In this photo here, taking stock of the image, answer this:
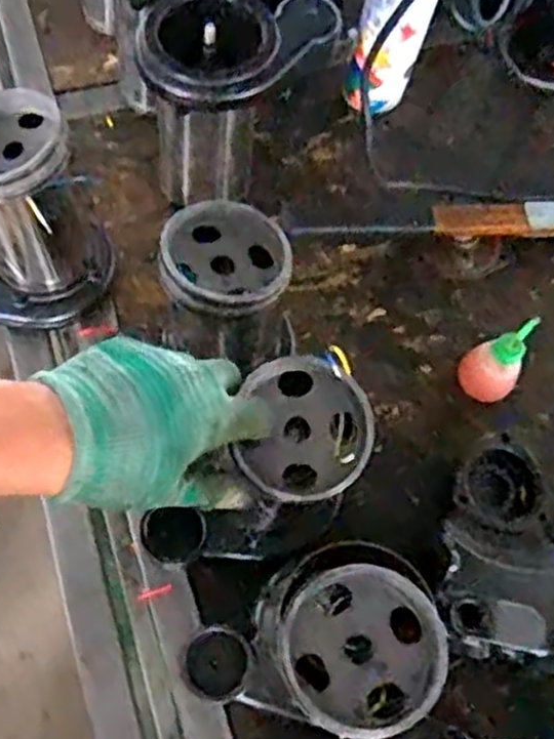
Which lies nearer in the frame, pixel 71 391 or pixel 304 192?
pixel 71 391

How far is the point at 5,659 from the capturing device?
135.6cm

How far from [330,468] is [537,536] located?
0.760 ft

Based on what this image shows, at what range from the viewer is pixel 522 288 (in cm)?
77.7

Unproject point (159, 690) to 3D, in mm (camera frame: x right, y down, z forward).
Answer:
(-92, 250, 613)

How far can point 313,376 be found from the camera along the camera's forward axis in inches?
20.17

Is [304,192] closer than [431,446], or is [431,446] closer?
[431,446]

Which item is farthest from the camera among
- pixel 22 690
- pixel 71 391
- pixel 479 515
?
pixel 22 690

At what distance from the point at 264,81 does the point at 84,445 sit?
36.2 cm

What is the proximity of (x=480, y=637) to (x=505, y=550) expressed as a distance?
0.08 m

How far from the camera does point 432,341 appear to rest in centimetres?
75.6

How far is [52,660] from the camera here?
136.5cm

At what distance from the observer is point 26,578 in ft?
4.62

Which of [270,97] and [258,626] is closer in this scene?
[258,626]

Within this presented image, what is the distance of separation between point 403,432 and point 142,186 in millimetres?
355

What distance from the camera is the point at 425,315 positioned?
2.511 feet

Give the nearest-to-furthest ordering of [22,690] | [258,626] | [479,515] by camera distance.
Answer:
[258,626] < [479,515] < [22,690]

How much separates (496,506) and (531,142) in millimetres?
427

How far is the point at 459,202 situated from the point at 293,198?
0.533ft

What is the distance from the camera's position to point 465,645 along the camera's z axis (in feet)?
1.91

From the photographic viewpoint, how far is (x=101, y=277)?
710 millimetres

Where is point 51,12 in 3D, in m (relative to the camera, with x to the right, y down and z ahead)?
(-0.291, -0.461, 1.004)

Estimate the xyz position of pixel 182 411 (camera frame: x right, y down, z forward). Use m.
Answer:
(-0.053, 0.023, 0.434)
